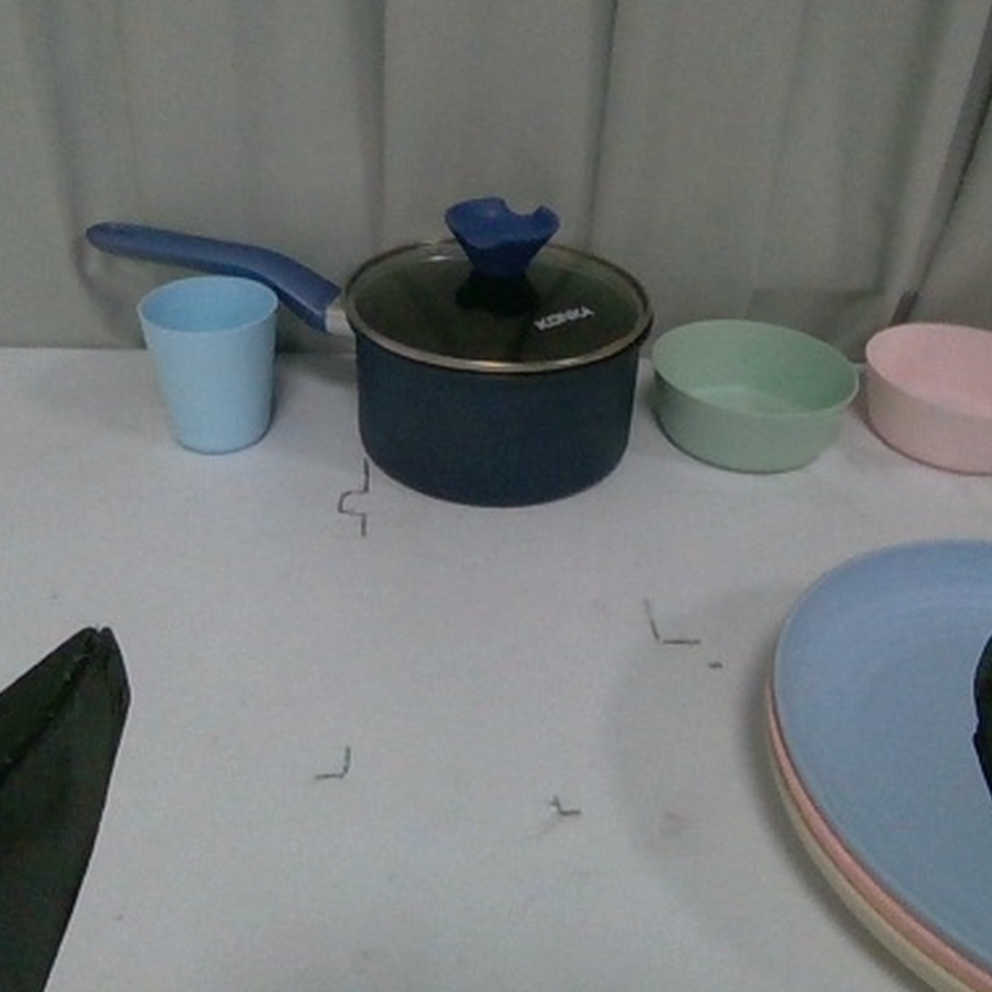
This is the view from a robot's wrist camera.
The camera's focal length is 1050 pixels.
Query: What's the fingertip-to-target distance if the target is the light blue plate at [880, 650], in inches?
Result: About 15.9 in.
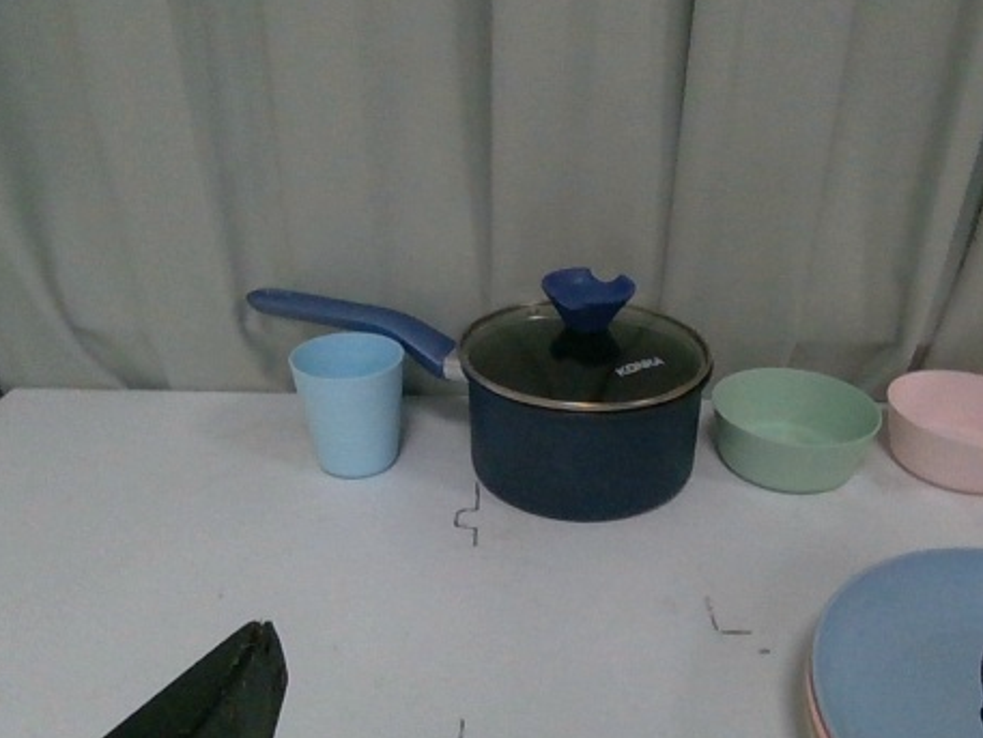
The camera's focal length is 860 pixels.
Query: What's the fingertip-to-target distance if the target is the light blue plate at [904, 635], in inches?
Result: About 16.0 in.
